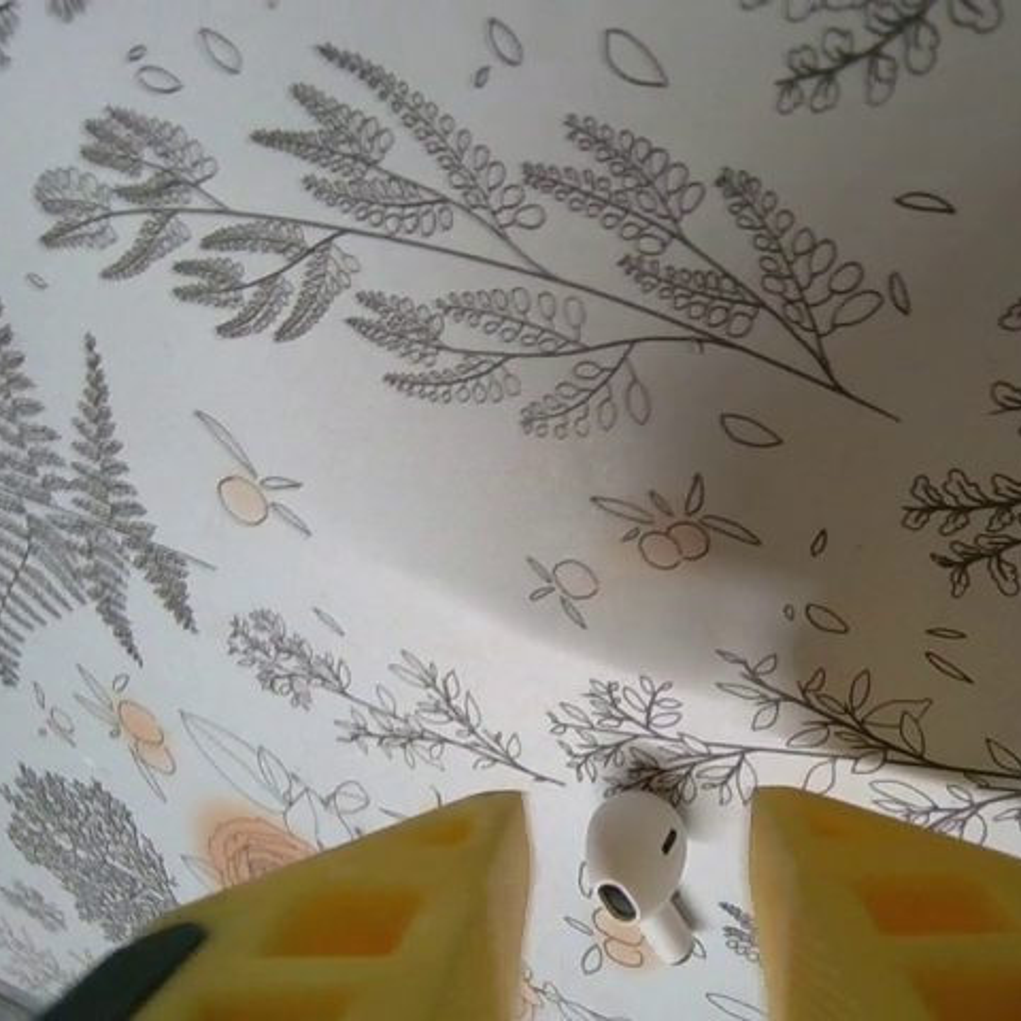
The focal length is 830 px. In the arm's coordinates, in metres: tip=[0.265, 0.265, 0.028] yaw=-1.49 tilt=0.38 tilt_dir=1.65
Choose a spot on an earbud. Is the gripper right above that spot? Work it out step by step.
Earbud: pixel (634, 839)
Where the gripper would land: (687, 728)
Offset right in the image ≈ -0.005 m
Offset up in the image ≈ -0.013 m
Image right, in the arm's axes = (cos(yaw), sin(yaw)) = (cos(-1.49), sin(-1.49)) = (0.081, -0.997)
Image up, in the arm's axes = (-sin(yaw), cos(yaw)) = (0.997, 0.081)
Move = offset right · image right + offset up · image up = -0.005 · (0.081, -0.997) + (-0.013) · (0.997, 0.081) = (-0.013, 0.004) m
Goal = tip + move = (0.265, 0.265) + (-0.013, 0.004) = (0.252, 0.269) m
Distance to move = √((-0.013)² + 0.004²) = 0.014 m
Lined up (within 0.02 m)? 0.014 < 0.02, so yes
